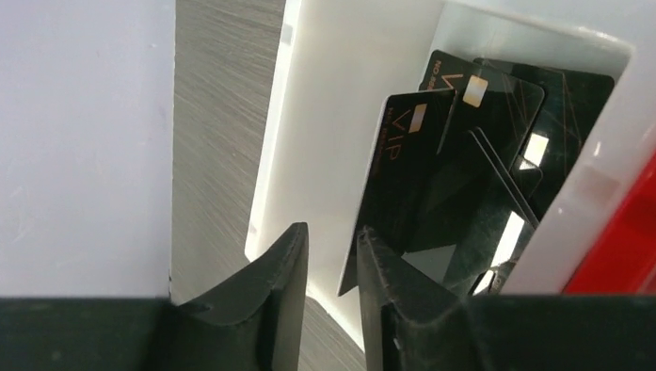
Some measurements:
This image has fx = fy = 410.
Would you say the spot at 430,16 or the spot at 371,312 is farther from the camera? spot at 430,16
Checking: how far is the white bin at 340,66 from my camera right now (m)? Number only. 0.163
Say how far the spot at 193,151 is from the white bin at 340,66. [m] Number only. 0.302
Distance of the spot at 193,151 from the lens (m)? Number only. 0.428
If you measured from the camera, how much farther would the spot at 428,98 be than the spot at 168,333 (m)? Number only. 0.122
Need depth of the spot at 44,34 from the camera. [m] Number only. 0.427
